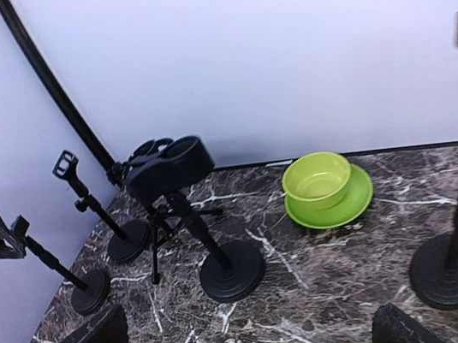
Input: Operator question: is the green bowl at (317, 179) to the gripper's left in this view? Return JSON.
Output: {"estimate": false}
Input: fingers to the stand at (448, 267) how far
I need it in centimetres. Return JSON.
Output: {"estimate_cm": 32.7}
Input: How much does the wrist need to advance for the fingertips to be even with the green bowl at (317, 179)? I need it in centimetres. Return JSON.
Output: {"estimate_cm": 40.1}
